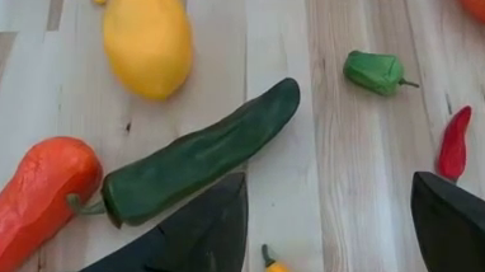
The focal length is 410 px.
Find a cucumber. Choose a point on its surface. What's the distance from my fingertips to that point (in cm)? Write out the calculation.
Where the fingertips would meet: pixel (332, 192), depth: about 10.9 cm
Cucumber: pixel (205, 154), depth: about 23.1 cm
Forward = object depth - fingertip depth = 23.1 - 10.9 = 12.2 cm
Right of the fingertips: about -5.9 cm
Down from the fingertips: about 0.0 cm
Total distance = sqrt(forward^2 + right^2 + down^2) = sqrt(12.2^2 + (-5.9)^2 + 0.0^2) = 13.6 cm
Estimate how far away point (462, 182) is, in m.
0.262
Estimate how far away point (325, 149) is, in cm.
26.7
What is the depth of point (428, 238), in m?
0.095
